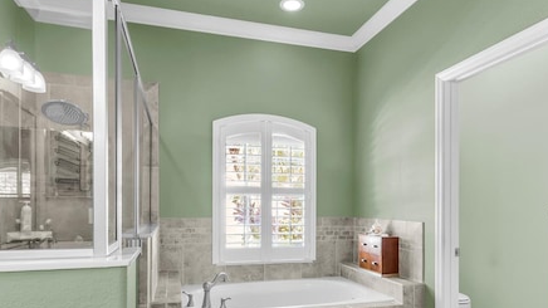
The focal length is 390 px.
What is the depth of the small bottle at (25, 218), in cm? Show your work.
Endpoints: (26, 201), (26, 232)
True span ≈ 11.7 cm
Span in pixels = 232 − 201 = 31 px
Distance = focal length × true span / span in pixels = 390 × 11.7 / 31 = 147.2 cm
